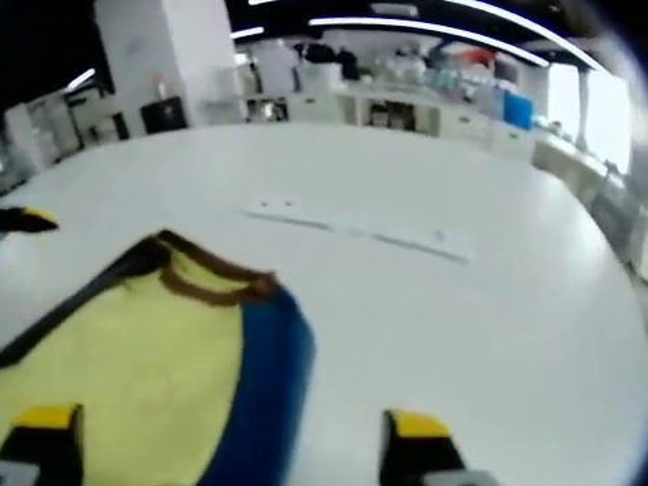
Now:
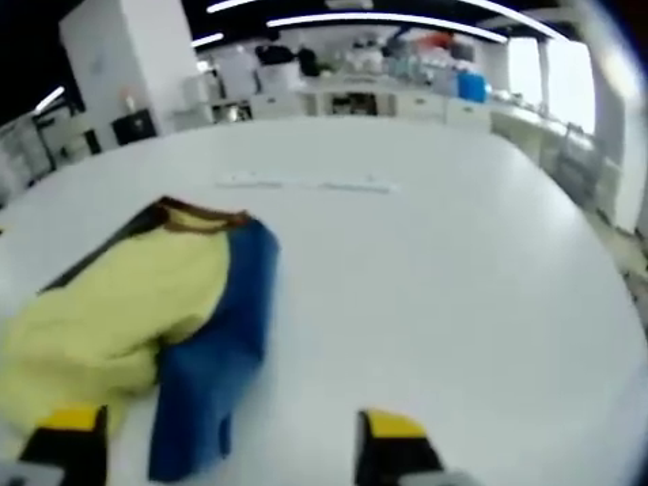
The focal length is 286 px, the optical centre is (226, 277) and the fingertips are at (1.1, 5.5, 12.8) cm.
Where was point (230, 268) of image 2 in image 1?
[244, 361]
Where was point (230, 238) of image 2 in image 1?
[245, 315]
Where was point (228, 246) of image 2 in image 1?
[243, 328]
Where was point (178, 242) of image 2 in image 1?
[177, 308]
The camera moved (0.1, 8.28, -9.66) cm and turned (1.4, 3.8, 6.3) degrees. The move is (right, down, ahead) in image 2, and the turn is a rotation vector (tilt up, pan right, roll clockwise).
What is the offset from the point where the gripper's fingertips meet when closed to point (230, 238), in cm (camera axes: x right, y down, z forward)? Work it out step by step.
In image 1: (245, 315)
Lens distortion: small
Corrected for the turn = (245, 315) rotated by (-1.4, -3.8, -6.3) degrees = (231, 321)
Shift in y = 321 − 238 = 83 px
Pixels from centre = 321 − 277 = 44 px
Depth = (focal length × move down − pixels from centre × move ahead) ÷ shift = (286 × 8.28 − 44 × (-9.66)) ÷ 83 = (2368.08 − (-425.04)) ÷ 83 = 2793.12 ÷ 83 = 33.7 cm
Right of the camera = (x − centre x) × depth ÷ focal length = (230 − 226) × 33.7 ÷ 286 = 0.5 cm
Down from the camera = (y − centre y) × depth ÷ focal length = (238 − 277) × 33.7 ÷ 286 = -4.6 cm
Offset = (right, down, depth) − fingertips = (0.5, -4.6, 33.7) − (1.1, 5.5, 12.8) = (-0.6, -10.1, 20.9) cm
Between the fingers? no
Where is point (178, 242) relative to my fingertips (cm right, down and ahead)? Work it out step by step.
In image 1: (177, 308)
Lens distortion: small
Corrected for the turn = (177, 308) rotated by (-1.4, -3.8, -6.3) degrees = (161, 322)
Shift in y = 322 − 242 = 80 px
Pixels from centre = 322 − 277 = 45 px
Depth = (focal length × move down − pixels from centre × move ahead) ÷ shift = (286 × 8.28 − 45 × (-9.66)) ÷ 80 = (2368.08 − (-434.7)) ÷ 80 = 2802.78 ÷ 80 = 35.0 cm
Right of the camera = (x − centre x) × depth ÷ focal length = (178 − 226) × 35.0 ÷ 286 = -5.9 cm
Down from the camera = (y − centre y) × depth ÷ focal length = (242 − 277) × 35.0 ÷ 286 = -4.3 cm
Offset = (right, down, depth) − fingertips = (-5.9, -4.3, 35.0) − (1.1, 5.5, 12.8) = (-7.0, -9.8, 22.2) cm
Between the fingers? no
